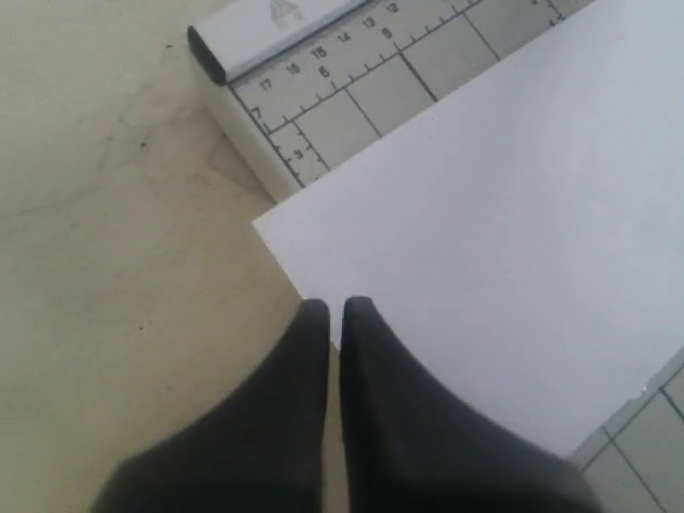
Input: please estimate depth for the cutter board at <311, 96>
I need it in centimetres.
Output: Roughly 16.6 cm from the viewpoint.
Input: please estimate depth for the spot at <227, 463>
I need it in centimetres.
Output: Roughly 5.9 cm from the viewpoint.
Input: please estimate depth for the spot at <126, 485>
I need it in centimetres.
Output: Roughly 5.2 cm from the viewpoint.
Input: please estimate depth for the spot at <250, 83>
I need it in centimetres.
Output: Roughly 16.3 cm from the viewpoint.
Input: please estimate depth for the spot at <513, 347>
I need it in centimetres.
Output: Roughly 15.7 cm from the viewpoint.
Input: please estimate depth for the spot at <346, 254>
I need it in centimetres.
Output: Roughly 15.6 cm from the viewpoint.
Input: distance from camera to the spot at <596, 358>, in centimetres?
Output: Looks like 16.0 cm.
